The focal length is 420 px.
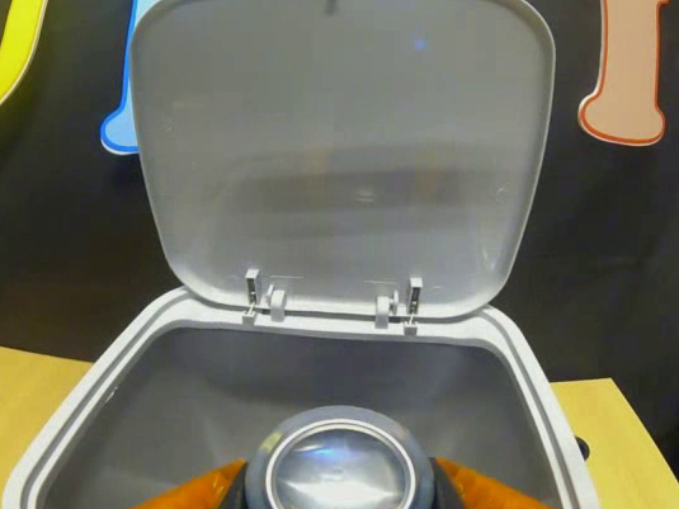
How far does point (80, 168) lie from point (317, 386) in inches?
14.35

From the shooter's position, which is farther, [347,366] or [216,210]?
[347,366]

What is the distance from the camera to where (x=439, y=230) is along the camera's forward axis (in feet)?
0.63

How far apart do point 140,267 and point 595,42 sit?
1.893ft

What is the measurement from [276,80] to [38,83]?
1.262 feet

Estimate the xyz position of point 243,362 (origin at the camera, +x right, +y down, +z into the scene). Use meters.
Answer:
(-0.059, 0.074, 0.236)

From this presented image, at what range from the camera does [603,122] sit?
0.35 metres

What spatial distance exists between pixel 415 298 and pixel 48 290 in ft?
1.62

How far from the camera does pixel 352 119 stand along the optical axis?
169 mm

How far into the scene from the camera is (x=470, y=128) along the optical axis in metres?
0.16

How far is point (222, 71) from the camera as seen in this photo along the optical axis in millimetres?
160

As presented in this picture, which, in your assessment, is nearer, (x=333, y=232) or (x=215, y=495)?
(x=215, y=495)

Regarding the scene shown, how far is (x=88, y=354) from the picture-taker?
50.6 cm

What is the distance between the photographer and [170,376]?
221 millimetres

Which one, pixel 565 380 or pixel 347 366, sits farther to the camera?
pixel 565 380

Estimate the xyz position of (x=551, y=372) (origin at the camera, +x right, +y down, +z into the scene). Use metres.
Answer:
(0.312, 0.187, 0.515)

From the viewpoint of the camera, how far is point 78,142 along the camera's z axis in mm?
362

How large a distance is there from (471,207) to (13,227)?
53.2 cm

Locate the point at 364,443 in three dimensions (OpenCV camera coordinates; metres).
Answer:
(0.008, 0.063, 0.108)

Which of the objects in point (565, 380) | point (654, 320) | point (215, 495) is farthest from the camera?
point (565, 380)

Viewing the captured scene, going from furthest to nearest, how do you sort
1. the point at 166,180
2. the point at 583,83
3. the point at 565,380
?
the point at 565,380, the point at 583,83, the point at 166,180

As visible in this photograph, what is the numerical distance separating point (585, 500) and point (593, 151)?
406mm

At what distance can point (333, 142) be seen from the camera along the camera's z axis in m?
0.17
